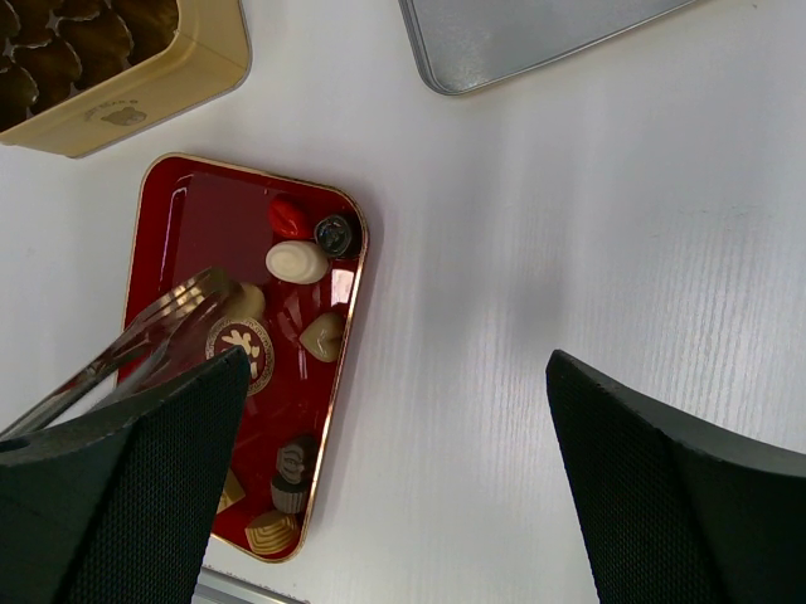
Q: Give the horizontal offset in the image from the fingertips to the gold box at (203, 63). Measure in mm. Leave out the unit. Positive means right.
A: -112
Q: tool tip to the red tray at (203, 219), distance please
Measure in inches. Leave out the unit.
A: 9
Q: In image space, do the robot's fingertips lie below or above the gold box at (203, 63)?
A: below
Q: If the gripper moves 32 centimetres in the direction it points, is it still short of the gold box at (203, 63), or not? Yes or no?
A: no
